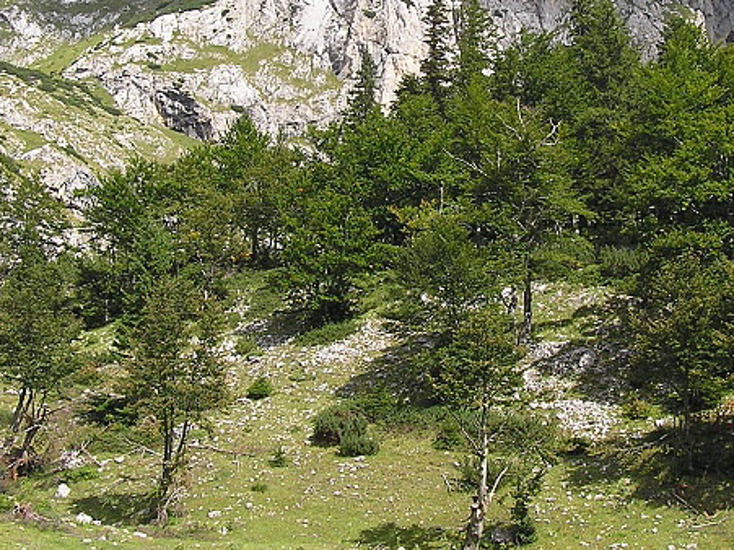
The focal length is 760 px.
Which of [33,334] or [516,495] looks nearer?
[516,495]

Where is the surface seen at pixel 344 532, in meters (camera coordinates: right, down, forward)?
(-0.75, 9.30, 28.91)

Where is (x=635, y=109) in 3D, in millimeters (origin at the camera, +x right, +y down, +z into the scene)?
(19963, -12255, 54061)

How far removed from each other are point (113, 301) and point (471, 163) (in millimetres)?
32060

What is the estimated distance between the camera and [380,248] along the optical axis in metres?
52.7

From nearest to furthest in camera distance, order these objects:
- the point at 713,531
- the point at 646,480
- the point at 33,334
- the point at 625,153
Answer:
1. the point at 713,531
2. the point at 646,480
3. the point at 33,334
4. the point at 625,153

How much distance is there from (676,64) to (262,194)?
117ft

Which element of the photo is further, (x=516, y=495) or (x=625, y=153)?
(x=625, y=153)

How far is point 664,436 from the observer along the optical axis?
31540mm

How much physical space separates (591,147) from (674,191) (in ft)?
59.5

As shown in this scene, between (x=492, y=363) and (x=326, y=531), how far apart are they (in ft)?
30.1

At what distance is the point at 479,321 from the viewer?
87.0ft

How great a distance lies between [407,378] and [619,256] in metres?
15.1

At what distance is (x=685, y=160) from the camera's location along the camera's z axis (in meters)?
38.7

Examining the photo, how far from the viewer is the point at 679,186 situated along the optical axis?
38.0 metres

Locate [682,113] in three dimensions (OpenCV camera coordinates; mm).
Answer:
(18747, -9584, 42963)

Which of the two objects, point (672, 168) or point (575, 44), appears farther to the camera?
point (575, 44)

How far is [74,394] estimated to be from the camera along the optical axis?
50.4m

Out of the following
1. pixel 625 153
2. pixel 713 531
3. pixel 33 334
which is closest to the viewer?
pixel 713 531

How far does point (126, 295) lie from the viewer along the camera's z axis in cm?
5747

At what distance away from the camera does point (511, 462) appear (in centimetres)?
3059

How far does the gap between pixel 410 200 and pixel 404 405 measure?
24.8 meters

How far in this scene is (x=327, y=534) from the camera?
29.0m
